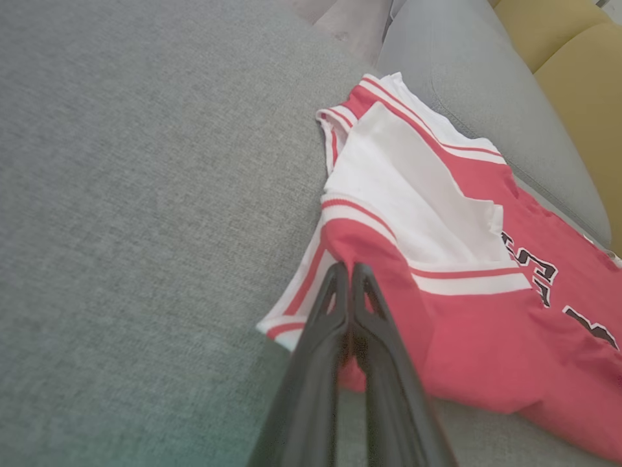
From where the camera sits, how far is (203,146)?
0.497 ft

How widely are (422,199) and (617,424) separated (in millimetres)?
190

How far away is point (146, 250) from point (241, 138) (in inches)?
2.94

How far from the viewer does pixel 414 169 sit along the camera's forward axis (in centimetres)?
19.6

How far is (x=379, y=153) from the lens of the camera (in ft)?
0.637

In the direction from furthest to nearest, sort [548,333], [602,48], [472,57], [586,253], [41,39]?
[602,48]
[472,57]
[586,253]
[548,333]
[41,39]

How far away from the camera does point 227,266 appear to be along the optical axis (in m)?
0.126

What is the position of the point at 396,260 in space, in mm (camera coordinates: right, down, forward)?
(34, 11, 121)

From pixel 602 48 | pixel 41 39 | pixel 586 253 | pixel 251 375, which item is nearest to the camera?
pixel 251 375

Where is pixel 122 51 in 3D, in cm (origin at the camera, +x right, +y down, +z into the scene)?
(-9.1, -8.8, 16.4)

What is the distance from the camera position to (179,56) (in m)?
0.178

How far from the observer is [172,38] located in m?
0.185

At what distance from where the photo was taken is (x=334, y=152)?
7.44 inches

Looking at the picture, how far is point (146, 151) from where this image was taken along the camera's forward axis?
138 millimetres

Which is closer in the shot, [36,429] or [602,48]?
[36,429]

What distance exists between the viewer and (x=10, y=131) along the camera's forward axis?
0.120 meters

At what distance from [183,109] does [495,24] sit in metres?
1.796

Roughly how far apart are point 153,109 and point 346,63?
7.45 inches

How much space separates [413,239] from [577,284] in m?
0.196

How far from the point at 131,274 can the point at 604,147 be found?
1.120m

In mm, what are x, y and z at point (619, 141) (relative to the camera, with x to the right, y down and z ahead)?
(824, -252, 740)

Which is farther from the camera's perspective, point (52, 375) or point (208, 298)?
point (208, 298)

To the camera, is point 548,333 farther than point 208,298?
Yes
